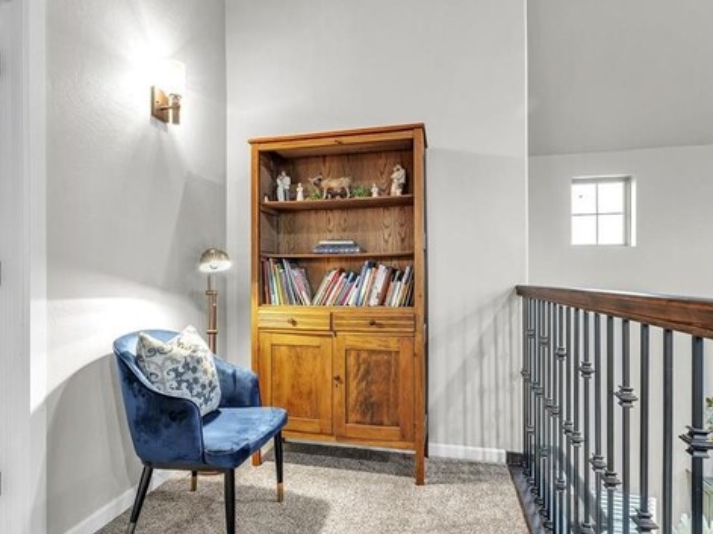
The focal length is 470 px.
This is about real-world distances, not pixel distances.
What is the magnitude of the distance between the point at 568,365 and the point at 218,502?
5.44 ft

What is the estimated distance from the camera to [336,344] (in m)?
2.54

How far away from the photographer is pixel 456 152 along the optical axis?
2824 mm

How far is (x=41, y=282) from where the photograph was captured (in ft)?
5.52

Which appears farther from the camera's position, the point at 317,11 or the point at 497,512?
the point at 317,11

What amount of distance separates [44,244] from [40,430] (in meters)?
0.68

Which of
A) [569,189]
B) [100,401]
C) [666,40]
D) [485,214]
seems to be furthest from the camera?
[569,189]

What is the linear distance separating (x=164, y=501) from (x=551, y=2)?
4.21 m

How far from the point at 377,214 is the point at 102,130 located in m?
1.55

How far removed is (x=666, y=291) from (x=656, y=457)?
1508 millimetres

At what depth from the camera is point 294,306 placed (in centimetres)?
263

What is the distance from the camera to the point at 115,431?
81.0 inches

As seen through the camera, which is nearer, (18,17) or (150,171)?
(18,17)

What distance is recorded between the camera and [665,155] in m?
4.47

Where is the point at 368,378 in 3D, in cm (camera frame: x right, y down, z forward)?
(6, 60, 251)

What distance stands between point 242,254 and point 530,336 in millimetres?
1835

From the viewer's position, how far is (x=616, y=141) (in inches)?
177

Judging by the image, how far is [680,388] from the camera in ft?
13.9

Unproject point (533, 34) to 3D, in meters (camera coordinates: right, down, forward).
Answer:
(1.41, -1.86, 3.90)

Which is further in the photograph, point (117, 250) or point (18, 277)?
point (117, 250)

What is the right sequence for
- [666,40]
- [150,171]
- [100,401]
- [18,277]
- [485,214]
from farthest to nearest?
[666,40], [485,214], [150,171], [100,401], [18,277]

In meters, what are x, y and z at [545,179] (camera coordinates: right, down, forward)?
(1.81, -0.84, 4.63)

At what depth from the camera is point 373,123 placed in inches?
117
